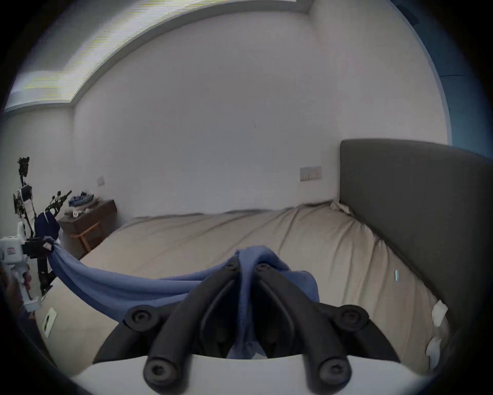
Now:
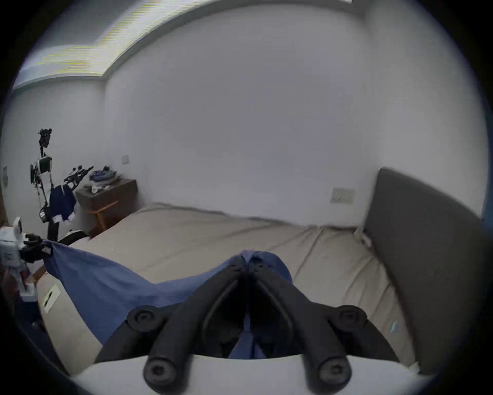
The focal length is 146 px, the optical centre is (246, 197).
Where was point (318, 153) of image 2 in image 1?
[278, 138]
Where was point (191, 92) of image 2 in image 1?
[155, 104]
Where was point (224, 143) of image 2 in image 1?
[190, 146]
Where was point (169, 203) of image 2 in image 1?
[149, 215]
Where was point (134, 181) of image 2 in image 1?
[112, 201]
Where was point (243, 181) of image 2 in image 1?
[213, 178]
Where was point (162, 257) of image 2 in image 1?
[148, 261]
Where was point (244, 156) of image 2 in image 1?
[210, 154]
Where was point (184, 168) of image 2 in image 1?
[157, 177]
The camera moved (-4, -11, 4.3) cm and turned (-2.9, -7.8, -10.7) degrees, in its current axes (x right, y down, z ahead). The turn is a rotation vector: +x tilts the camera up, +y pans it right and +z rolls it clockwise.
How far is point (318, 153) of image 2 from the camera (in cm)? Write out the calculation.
In image 1: (278, 138)
Lens distortion: too large to triangulate
Depth ~ 83.9 cm
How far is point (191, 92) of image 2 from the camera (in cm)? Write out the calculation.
In image 1: (155, 104)
Lens distortion: too large to triangulate
Depth ~ 88.8 cm
